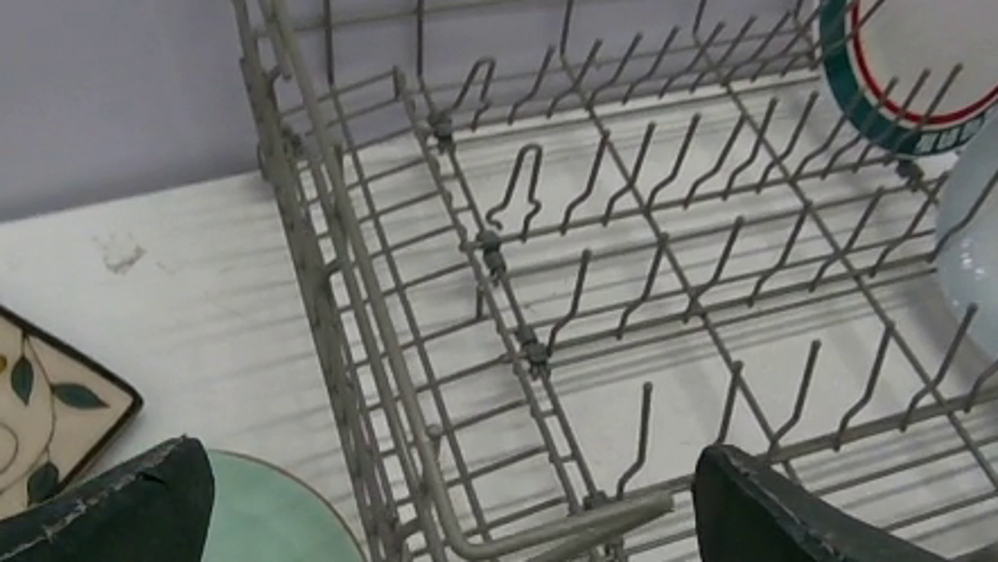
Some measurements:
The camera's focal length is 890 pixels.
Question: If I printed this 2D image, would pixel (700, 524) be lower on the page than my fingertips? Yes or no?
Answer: Yes.

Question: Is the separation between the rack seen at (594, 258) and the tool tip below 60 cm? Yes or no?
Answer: Yes.

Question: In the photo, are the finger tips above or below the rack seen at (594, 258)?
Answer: Below.

